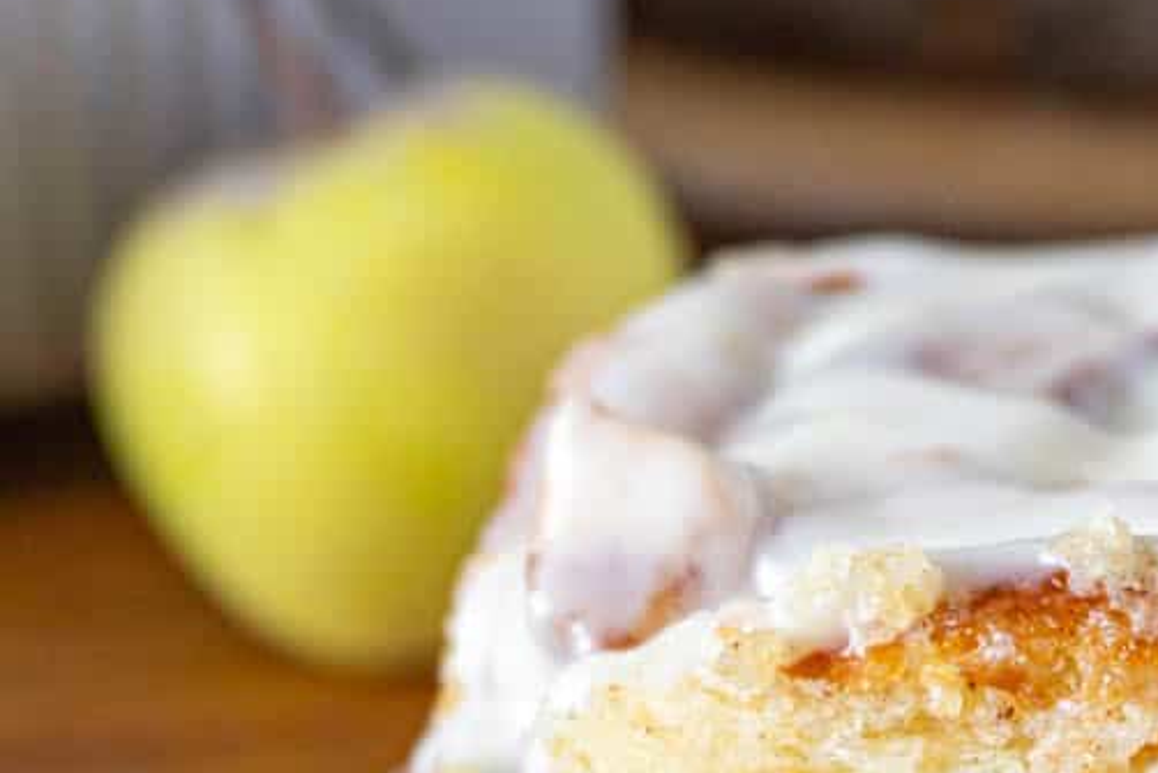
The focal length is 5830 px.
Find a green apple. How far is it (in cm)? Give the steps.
Location: (358, 349)
Edges: (183, 554), (573, 104)
Apparent size = √((573 − 183)² + (554 − 104)²) = 595 px
Actual size ≈ 5.5 cm
Distance = focal length × actual size ÷ apparent size = 5830 × 5.5 ÷ 595 = 53.9 cm
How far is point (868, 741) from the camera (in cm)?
40.6
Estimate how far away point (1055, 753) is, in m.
0.406
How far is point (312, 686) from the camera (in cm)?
54.4
